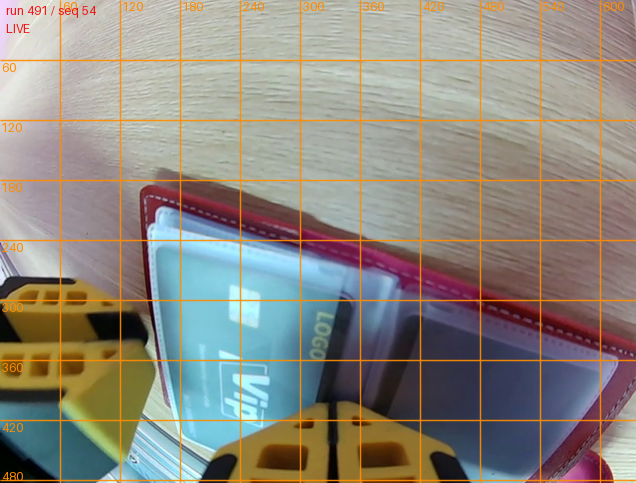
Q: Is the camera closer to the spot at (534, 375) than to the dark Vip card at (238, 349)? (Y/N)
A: Y
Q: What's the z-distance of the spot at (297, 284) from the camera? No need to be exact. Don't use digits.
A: Eight centimetres
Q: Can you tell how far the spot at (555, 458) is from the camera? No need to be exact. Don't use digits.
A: Seven centimetres
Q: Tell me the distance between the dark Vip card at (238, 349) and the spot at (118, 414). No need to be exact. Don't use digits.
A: Five centimetres
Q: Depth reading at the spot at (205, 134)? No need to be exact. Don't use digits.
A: Nine centimetres
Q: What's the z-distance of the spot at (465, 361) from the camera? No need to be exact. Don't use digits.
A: Seven centimetres
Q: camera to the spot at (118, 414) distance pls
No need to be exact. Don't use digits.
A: Eight centimetres
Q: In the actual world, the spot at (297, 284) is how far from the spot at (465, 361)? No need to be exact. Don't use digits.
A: Four centimetres
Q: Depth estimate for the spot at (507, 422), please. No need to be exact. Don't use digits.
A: Seven centimetres
